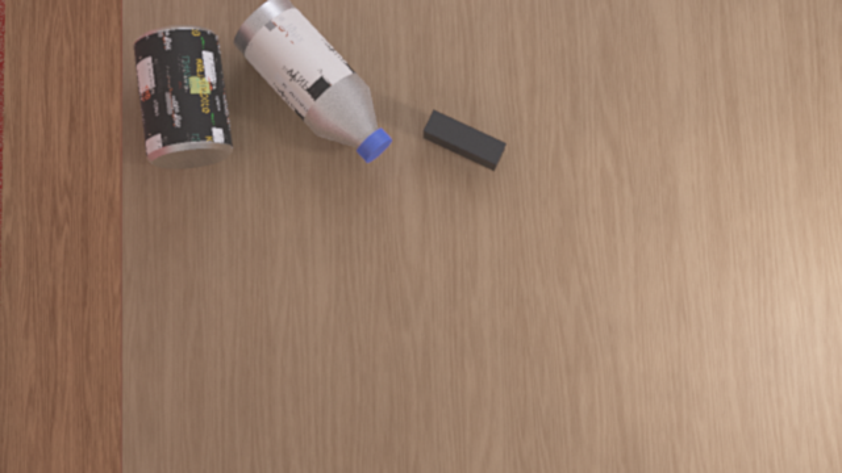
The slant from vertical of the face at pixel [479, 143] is 90 deg.
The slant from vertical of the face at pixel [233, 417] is 90 deg.
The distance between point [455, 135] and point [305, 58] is 15 cm.
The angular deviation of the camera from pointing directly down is 10 deg.
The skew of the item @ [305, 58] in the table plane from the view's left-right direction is 48 deg.
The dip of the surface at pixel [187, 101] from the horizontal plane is 13 deg.
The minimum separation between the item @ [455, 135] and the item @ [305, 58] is 3 cm.
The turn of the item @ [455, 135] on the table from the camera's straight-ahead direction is 65 deg.
